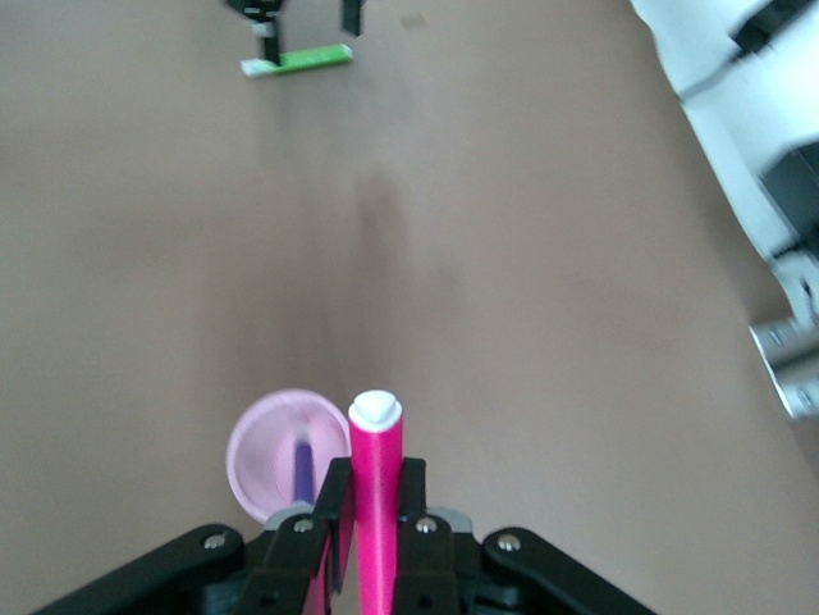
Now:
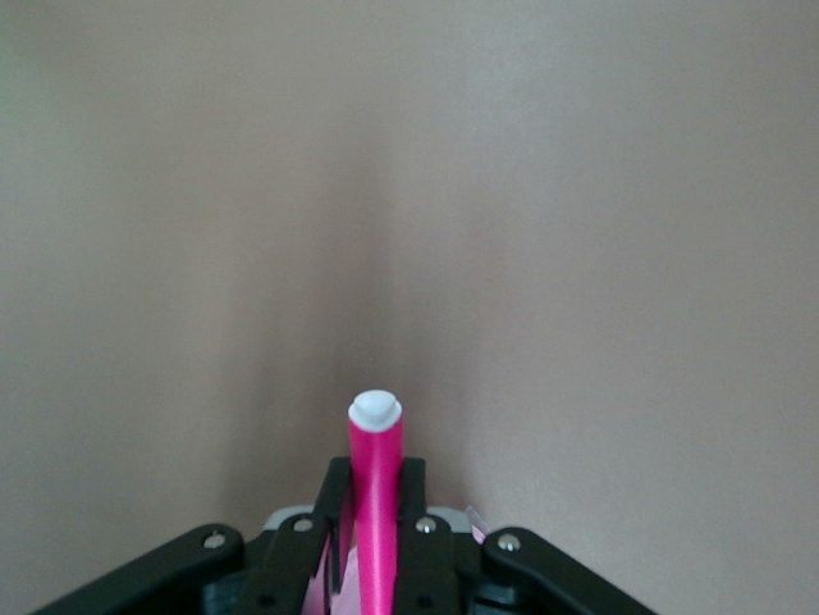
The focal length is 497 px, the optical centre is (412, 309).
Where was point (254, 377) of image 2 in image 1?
[184, 365]
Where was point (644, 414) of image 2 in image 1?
[433, 336]
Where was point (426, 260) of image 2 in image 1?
[287, 271]
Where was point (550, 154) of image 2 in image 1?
[358, 191]
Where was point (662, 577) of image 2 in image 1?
[453, 426]
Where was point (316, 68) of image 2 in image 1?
[197, 161]
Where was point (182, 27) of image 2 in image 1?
[96, 147]
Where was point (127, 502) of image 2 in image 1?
[109, 462]
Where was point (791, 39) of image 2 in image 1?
[497, 97]
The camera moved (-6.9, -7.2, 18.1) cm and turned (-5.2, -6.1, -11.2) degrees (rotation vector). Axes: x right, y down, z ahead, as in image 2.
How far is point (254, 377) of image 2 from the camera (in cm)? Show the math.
In image 1: (184, 365)
Lens distortion: small
Corrected for the turn = (184, 365) rotated by (5.2, 6.1, 11.2) degrees = (244, 280)
Parallax in y = 280 − 377 = -97 px
Pixels from centre = 280 − 309 = -29 px
Depth = (focal length × move down − pixels from centre × move ahead) / parallax = (497 × (-7.2) − (-29) × 18.1) / (-97) = (-3578.4 − (-524.9)) / (-97) = -3053.5 / (-97) = 31.5 cm
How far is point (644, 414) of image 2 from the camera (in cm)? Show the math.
In image 1: (433, 336)
Lens distortion: small
Corrected for the turn = (433, 336) rotated by (5.2, 6.1, 11.2) degrees = (485, 300)
Parallax in x = 485 − 644 = -159 px
Pixels from centre = 485 − 412 = 73 px
Depth = (focal length × move right − pixels from centre × move ahead) / parallax = (497 × (-6.9) − 73 × 18.1) / (-159) = (-3429.3 − 1321.3) / (-159) = -4750.6 / (-159) = 29.9 cm
